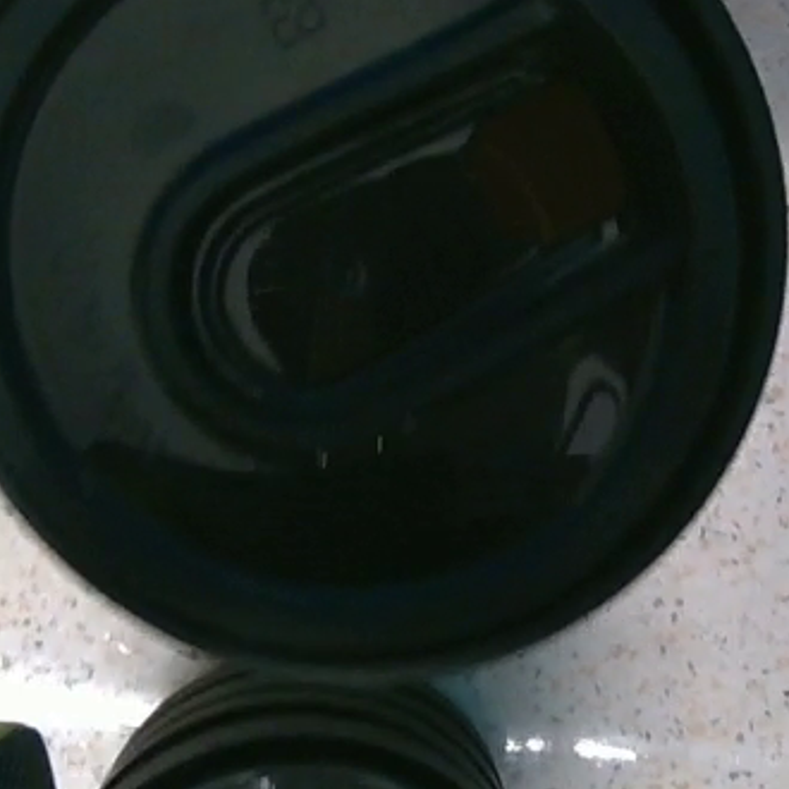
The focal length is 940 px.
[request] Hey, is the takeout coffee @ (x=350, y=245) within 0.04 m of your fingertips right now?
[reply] No
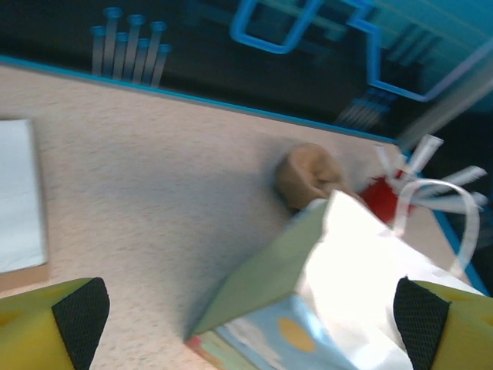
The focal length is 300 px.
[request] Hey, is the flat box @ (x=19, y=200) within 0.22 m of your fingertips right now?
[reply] No
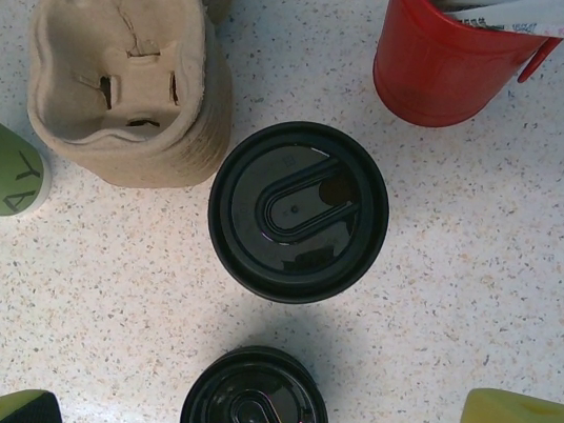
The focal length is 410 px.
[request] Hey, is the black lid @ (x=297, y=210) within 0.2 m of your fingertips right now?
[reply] Yes
